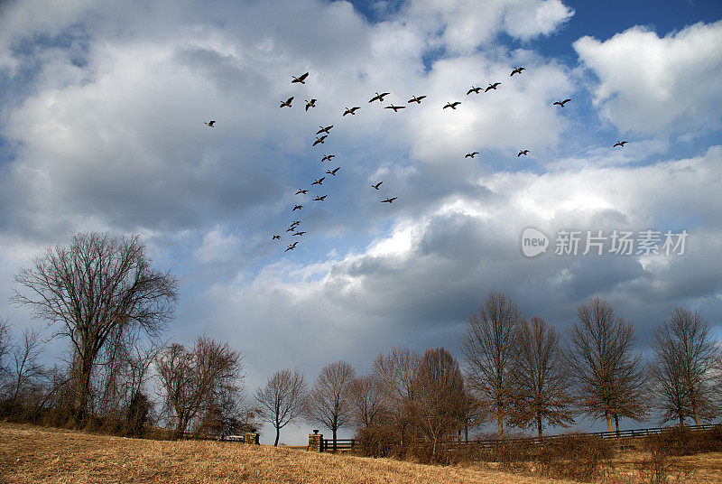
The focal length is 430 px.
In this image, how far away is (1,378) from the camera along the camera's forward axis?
27.1m

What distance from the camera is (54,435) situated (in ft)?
57.3

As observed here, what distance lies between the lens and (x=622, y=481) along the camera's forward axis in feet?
59.1

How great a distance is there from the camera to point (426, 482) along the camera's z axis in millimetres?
15961

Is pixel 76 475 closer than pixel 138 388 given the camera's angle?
Yes

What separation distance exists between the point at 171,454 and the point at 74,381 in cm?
1477

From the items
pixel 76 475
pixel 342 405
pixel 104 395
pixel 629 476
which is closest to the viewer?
pixel 76 475

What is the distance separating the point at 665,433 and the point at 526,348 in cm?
1189

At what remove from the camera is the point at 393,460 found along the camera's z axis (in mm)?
25000

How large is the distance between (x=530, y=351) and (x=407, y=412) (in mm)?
13525

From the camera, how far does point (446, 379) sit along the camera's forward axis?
153 feet

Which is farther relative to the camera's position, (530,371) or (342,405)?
(342,405)

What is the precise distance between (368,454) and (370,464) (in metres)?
9.22

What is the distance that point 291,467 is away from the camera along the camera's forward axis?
16516 millimetres

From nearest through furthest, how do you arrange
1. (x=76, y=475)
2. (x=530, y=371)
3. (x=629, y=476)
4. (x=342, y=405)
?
(x=76, y=475) < (x=629, y=476) < (x=530, y=371) < (x=342, y=405)

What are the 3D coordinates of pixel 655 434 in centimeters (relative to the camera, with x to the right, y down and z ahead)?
(1981, 1295, 2917)

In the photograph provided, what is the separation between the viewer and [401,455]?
2645cm

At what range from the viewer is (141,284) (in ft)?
101

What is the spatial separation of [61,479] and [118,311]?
19804 mm

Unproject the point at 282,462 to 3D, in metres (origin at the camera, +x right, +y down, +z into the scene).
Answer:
(-3.10, 8.76, 17.22)

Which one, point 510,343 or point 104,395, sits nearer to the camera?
point 104,395

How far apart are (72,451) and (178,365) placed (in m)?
13.8

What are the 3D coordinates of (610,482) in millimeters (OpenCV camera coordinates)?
(10333, 9959, 17969)
